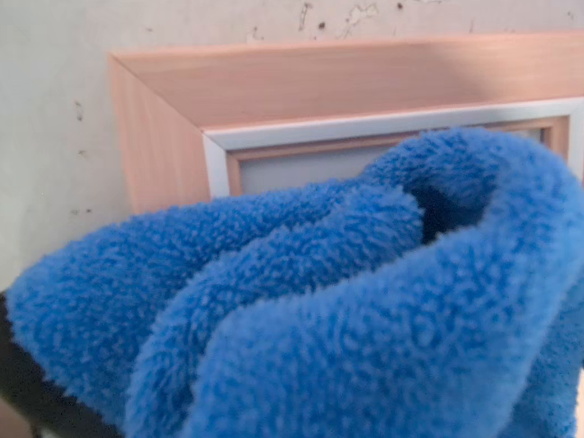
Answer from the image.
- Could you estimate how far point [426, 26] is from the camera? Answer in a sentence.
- It's about 4.2in away.
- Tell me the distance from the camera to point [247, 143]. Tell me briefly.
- 3.9in or so.
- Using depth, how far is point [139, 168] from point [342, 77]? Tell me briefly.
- Best guess: 2.3in.
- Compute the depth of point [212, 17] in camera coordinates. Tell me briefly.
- Somewhere near 3.8in.
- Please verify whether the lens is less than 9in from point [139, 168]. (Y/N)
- Y.
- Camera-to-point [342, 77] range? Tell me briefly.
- Estimated at 3.9in.
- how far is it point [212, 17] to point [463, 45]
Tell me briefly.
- Best guess: 2.7in.
